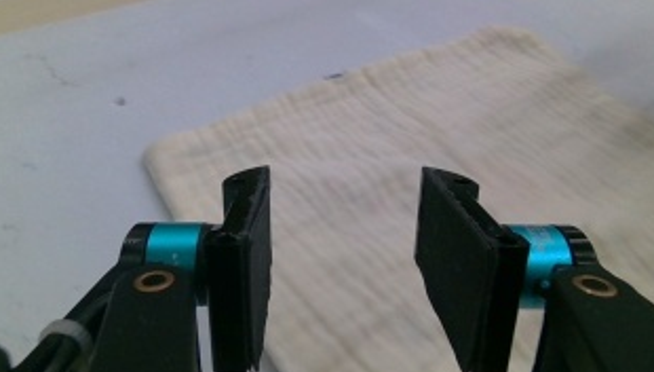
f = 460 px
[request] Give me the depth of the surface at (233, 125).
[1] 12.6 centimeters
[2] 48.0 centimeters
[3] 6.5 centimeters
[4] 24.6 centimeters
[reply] 4
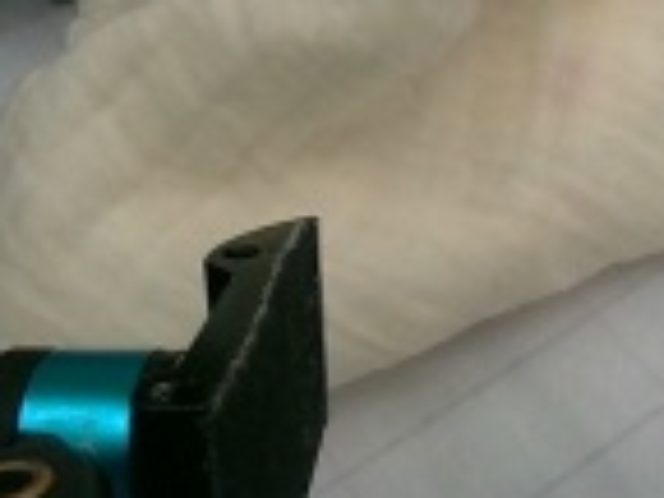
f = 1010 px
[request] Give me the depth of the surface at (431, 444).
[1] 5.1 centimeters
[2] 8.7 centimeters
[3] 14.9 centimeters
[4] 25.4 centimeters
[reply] 3
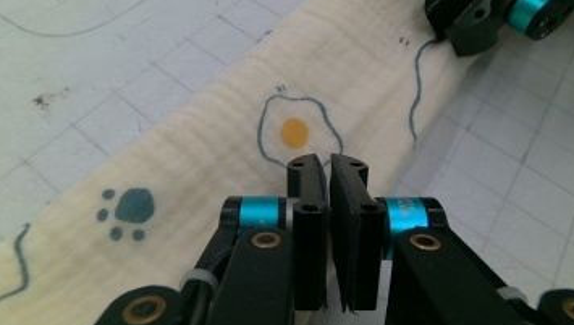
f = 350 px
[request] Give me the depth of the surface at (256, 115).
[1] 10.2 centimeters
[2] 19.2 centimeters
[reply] 1
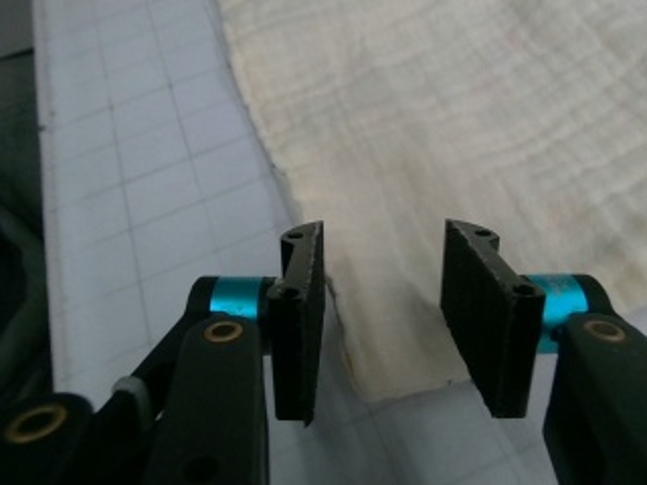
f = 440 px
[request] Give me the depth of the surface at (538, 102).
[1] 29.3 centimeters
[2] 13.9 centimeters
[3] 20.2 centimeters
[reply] 2
